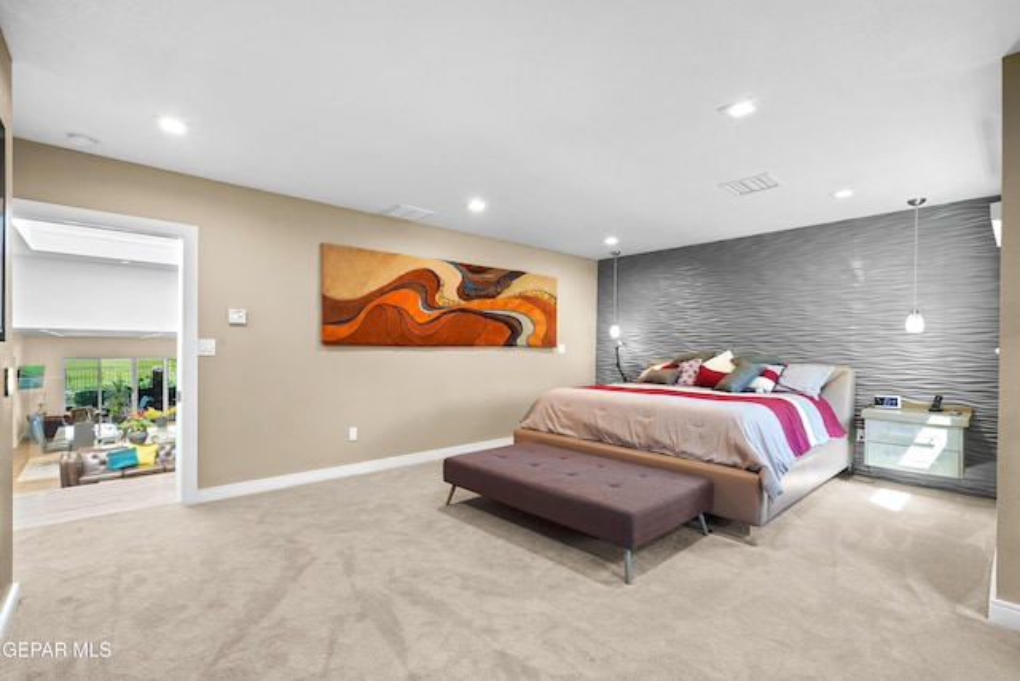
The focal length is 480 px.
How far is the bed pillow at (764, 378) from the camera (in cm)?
449.0
